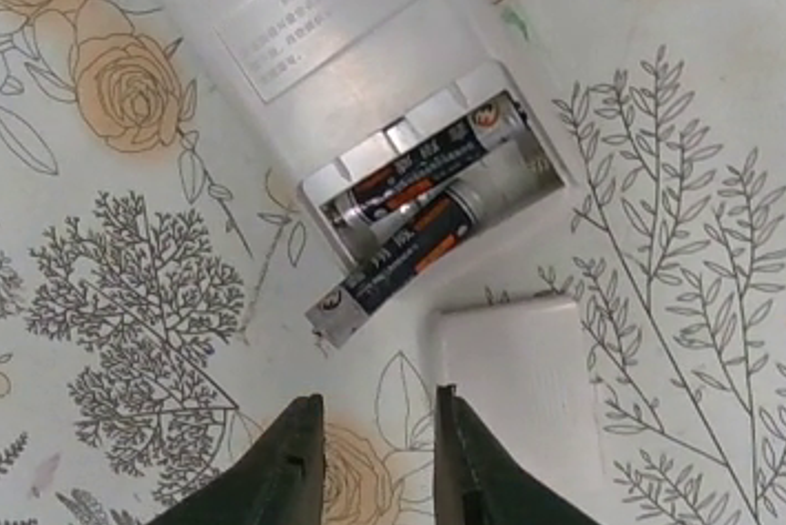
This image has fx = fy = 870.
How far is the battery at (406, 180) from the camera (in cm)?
17.8
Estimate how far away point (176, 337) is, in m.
0.215
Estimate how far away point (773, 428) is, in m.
0.192
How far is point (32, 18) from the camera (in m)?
0.194
